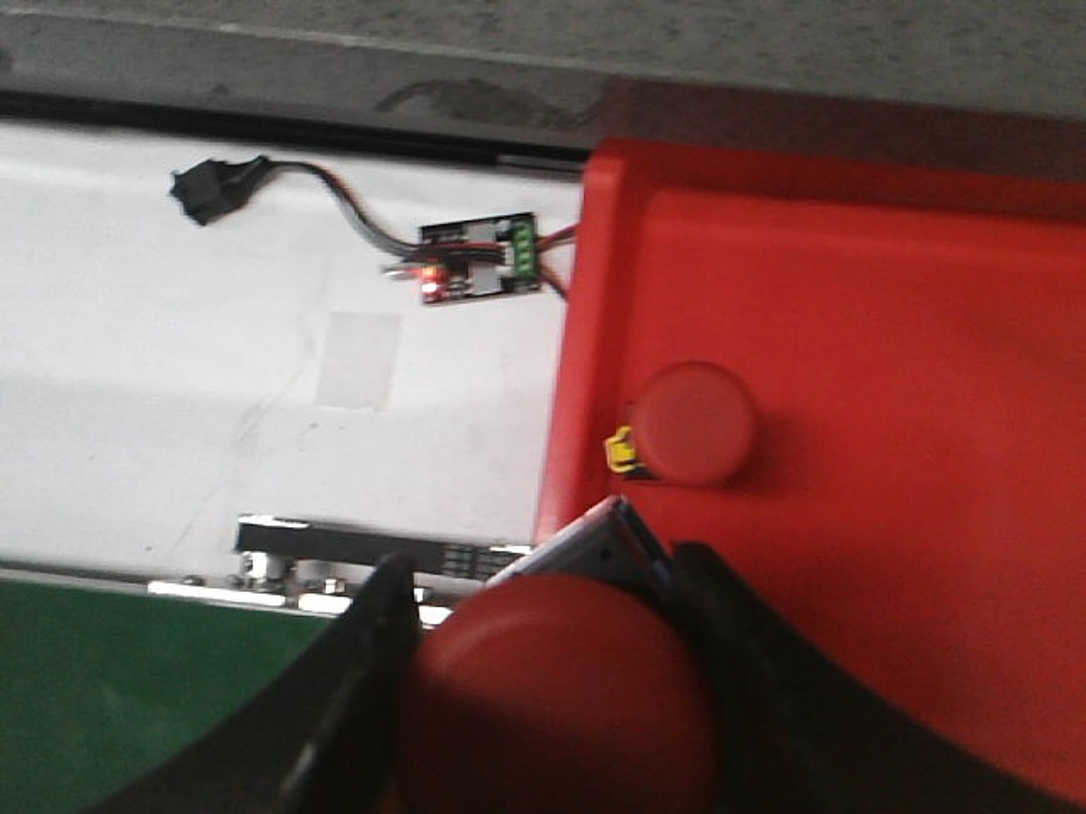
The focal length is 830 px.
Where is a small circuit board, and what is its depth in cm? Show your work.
Position in the image: (459, 278)
Opposite edges: (417, 267), (534, 251)
Size in the image = sqrt((534 - 417)^2 + (267 - 251)^2) = 118 px
Actual size: about 5.0 cm
Depth = focal length * actual size / size in the image = 830 * 5.0 / 118 = 35.2 cm
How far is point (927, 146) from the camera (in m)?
0.272
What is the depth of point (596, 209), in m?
0.313
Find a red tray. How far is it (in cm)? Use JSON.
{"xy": [895, 309], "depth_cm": 32.4}
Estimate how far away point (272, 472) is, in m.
0.336
